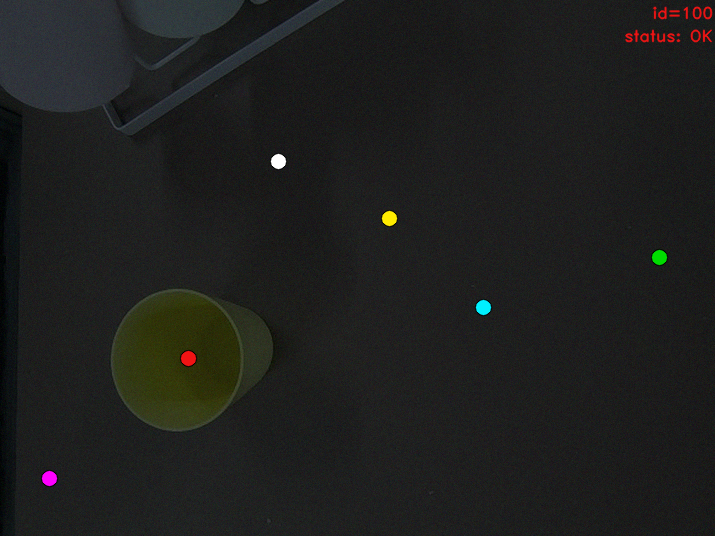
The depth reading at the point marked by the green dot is 34.3 centimeters.
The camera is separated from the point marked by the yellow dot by 37.3 centimeters.
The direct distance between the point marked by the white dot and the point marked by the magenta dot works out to 27.2 centimeters.
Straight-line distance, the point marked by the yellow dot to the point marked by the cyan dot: 8.3 centimeters.
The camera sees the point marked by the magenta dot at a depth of 39.9 centimeters.
